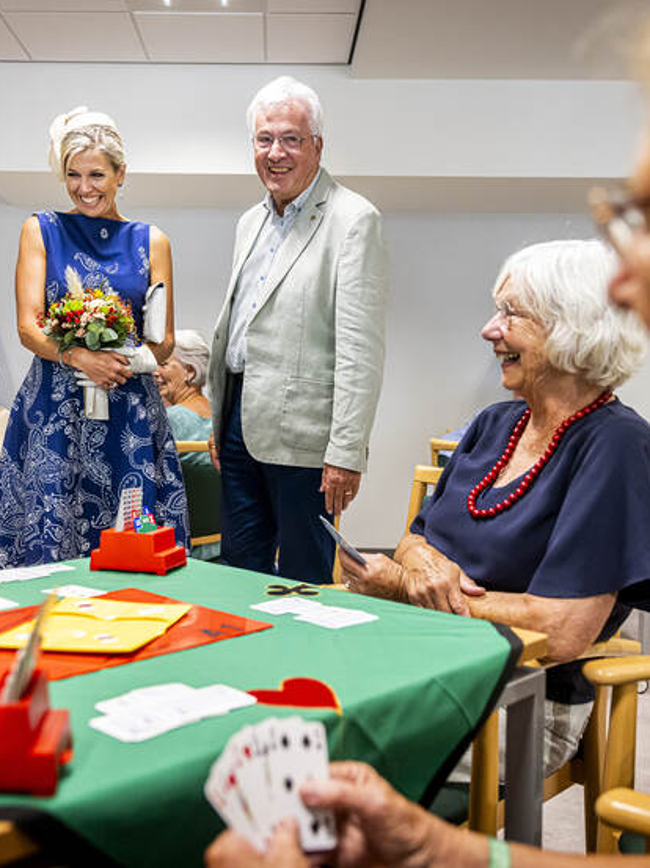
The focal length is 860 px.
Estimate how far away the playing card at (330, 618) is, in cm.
137.9
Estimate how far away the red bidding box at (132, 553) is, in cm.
168.9
